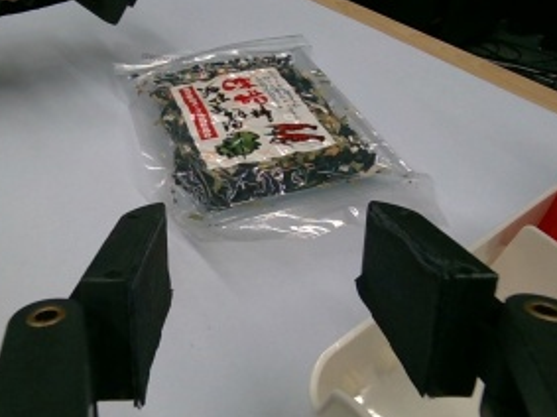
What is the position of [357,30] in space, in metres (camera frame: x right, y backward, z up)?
(0.086, -0.484, 0.198)

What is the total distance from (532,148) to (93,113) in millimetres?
359

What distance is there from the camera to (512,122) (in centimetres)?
37.9

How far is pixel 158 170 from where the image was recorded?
30.0 cm

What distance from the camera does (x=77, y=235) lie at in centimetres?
26.6

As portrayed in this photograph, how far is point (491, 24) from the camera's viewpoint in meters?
1.903

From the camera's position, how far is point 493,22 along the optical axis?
6.295 feet

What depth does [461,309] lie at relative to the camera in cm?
7.4

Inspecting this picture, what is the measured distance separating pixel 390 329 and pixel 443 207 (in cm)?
23.5

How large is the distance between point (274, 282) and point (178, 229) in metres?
0.073

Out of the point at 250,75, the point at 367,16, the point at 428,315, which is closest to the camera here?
the point at 428,315

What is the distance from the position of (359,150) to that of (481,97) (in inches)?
6.15

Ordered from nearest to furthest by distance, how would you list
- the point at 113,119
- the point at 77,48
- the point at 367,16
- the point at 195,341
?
the point at 195,341, the point at 113,119, the point at 77,48, the point at 367,16

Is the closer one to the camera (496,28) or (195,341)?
(195,341)

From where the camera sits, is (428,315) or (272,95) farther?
(272,95)

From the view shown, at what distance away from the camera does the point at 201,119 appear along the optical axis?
0.328 m

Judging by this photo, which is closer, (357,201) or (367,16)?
(357,201)

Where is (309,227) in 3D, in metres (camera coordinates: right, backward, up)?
(0.019, -0.280, -0.012)

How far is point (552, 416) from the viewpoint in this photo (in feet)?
0.179

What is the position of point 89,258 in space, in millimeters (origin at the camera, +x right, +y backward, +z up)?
(-117, -254, -31)

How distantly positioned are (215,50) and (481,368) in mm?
400

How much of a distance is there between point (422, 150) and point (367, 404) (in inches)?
8.17

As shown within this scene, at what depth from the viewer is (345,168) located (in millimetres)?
308
